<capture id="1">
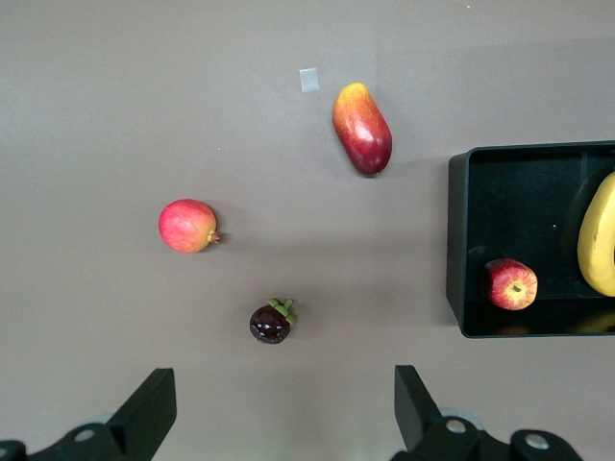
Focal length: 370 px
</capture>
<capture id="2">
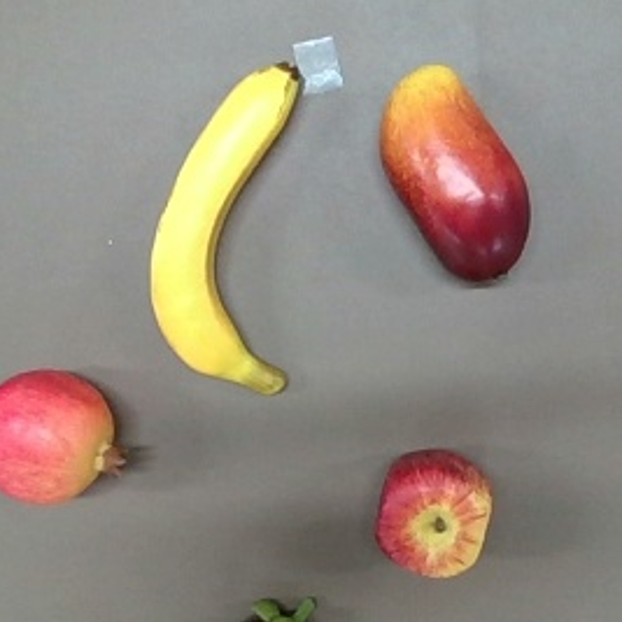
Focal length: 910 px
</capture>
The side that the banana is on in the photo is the left.
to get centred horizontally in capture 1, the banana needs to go left.
